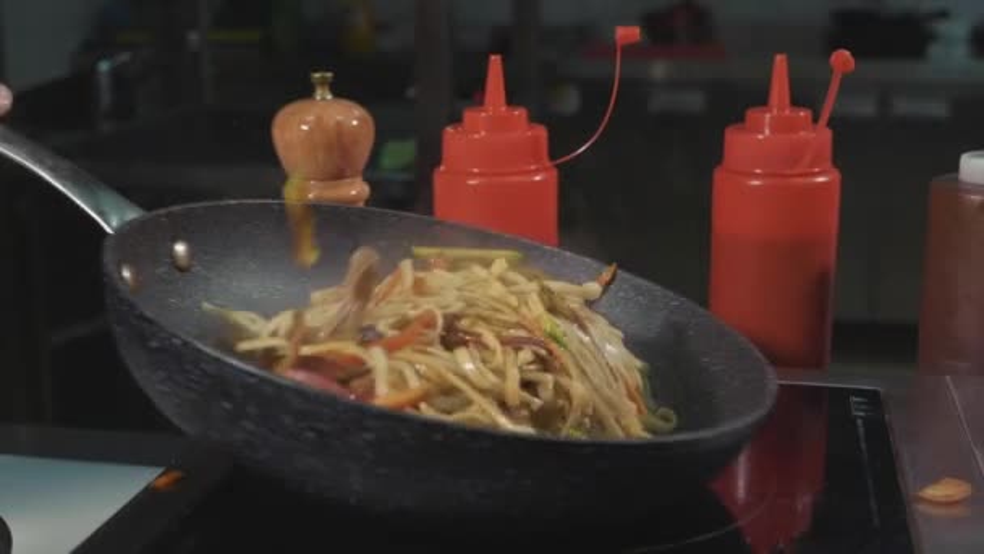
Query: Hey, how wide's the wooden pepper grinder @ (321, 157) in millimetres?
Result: 51 mm
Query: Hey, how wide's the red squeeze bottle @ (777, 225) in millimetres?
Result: 68 mm
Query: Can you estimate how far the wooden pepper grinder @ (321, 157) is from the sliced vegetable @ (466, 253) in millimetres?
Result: 116 mm
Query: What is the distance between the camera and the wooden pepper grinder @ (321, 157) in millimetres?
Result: 1203 mm
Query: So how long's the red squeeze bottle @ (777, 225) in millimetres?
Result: 169 mm
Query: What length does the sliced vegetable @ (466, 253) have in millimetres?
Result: 58 mm
